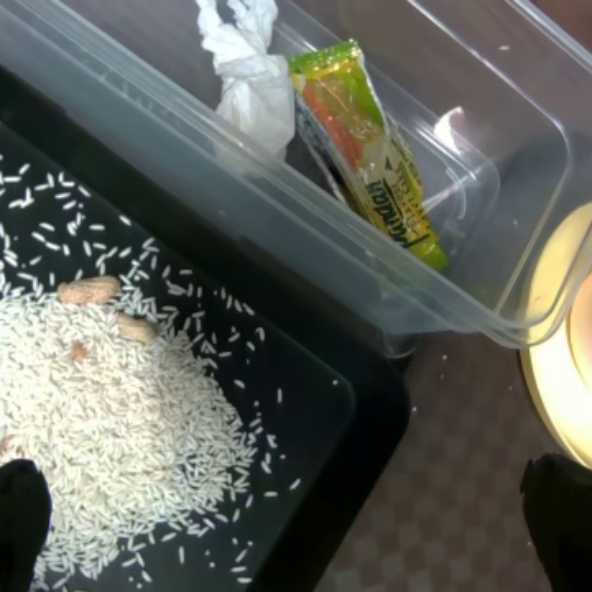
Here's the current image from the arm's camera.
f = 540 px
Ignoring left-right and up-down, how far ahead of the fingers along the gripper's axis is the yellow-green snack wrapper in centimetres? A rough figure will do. 22 centimeters
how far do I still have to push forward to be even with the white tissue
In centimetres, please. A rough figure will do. 20 centimeters
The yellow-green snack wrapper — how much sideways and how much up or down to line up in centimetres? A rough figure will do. 4 centimeters right and 3 centimeters up
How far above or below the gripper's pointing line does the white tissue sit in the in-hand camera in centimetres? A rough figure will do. 4 centimeters up
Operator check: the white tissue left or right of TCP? Left
